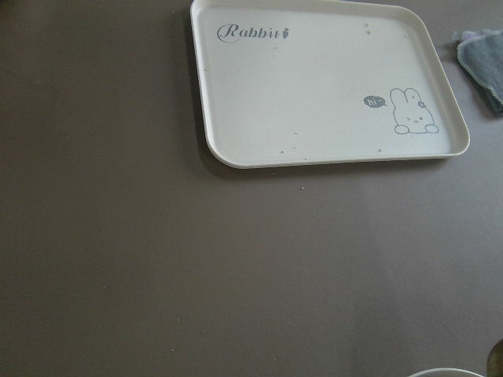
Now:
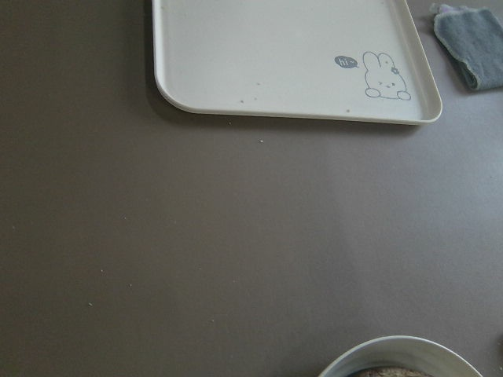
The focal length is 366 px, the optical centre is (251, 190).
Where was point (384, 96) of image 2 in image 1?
[413, 132]
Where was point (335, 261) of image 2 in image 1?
[377, 297]
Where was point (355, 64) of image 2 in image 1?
[383, 103]
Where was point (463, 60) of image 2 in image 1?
[488, 86]
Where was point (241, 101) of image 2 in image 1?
[282, 152]
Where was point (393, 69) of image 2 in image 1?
[420, 103]
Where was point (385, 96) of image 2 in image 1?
[414, 132]
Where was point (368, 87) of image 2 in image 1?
[397, 124]
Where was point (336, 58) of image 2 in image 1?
[365, 99]
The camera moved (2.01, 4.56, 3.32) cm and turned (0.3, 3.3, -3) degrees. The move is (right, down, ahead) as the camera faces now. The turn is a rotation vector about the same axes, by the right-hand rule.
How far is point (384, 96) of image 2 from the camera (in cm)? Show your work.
In image 1: (413, 132)
Lens distortion: small
Corrected for the turn = (413, 132) rotated by (-0.3, -3.3, 3) degrees = (391, 143)
Parallax in y = 143 - 96 = 47 px
Pixels from centre = 143 - 190 = -47 px
Depth = (focal length * move down - pixels from centre * move ahead) / parallax = (366 * 4.56 - (-47) * 3.32) / 47 = (1668.96 - (-156.04)) / 47 = 1825 / 47 = 38.8 cm
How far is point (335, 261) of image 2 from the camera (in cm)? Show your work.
In image 1: (377, 297)
Lens distortion: small
Corrected for the turn = (377, 297) rotated by (-0.3, -3.3, 3) degrees = (348, 303)
Parallax in y = 303 - 261 = 42 px
Pixels from centre = 303 - 190 = 113 px
Depth = (focal length * move down - pixels from centre * move ahead) / parallax = (366 * 4.56 - 113 * 3.32) / 42 = (1668.96 - 375.16) / 42 = 1293.8 / 42 = 30.8 cm
